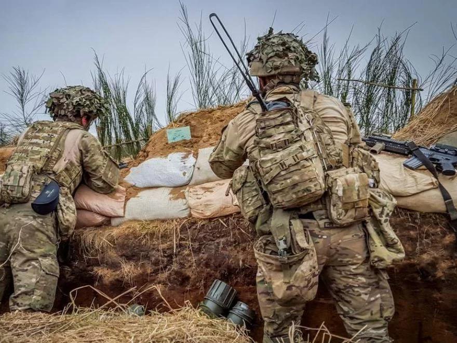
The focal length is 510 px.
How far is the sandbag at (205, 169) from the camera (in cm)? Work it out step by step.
Opposite edges: (204, 148), (204, 183)
True size ≈ 31.3 cm
Apparent size = 183 - 148 = 35 px
Depth = focal length × true size / apparent size = 510 × 31.3 / 35 = 456.1 cm
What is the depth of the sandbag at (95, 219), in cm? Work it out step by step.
Opposite edges: (76, 218), (109, 218)
True size ≈ 28.9 cm
Apparent size = 109 - 76 = 33 px
Depth = focal length × true size / apparent size = 510 × 28.9 / 33 = 446.6 cm
